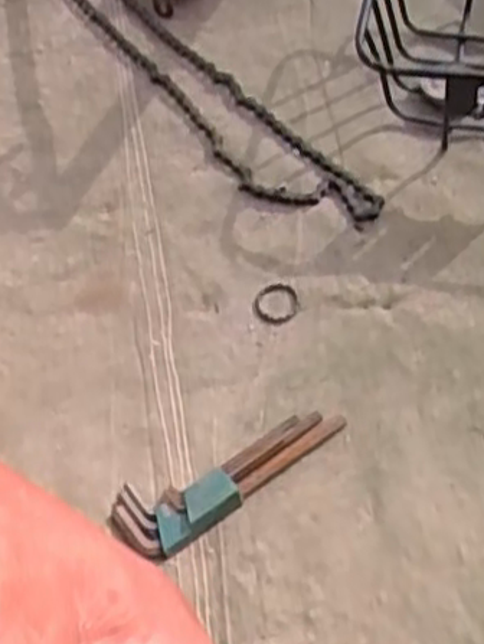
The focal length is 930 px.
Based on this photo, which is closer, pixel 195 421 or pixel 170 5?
pixel 195 421

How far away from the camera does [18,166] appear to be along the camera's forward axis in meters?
0.854

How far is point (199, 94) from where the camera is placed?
84.8 cm

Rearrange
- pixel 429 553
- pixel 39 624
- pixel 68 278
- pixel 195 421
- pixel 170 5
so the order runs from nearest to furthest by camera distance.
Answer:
pixel 39 624 → pixel 429 553 → pixel 195 421 → pixel 68 278 → pixel 170 5

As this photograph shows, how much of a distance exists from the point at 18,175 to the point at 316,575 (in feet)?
1.473

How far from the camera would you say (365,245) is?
757 millimetres

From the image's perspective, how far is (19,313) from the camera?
0.774 metres

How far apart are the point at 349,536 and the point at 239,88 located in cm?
41.6

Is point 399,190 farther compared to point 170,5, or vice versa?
point 170,5

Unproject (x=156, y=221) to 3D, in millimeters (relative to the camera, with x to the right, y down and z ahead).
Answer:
(-74, -88, 814)

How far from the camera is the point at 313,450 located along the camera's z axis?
0.684m

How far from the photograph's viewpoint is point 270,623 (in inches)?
24.88

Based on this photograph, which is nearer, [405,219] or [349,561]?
[349,561]

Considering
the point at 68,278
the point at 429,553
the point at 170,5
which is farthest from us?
the point at 170,5

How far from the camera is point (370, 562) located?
0.645m

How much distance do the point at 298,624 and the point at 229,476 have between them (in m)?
0.114

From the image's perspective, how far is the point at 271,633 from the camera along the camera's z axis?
62.9 cm

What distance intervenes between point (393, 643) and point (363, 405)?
173 mm

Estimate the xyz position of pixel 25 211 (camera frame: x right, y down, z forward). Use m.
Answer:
(-0.190, -0.097, 0.828)

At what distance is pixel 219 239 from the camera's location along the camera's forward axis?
786 mm

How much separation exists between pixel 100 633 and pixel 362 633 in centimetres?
47.1

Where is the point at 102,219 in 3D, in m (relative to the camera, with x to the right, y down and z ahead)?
(-0.120, -0.088, 0.808)

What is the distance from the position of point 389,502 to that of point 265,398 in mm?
125
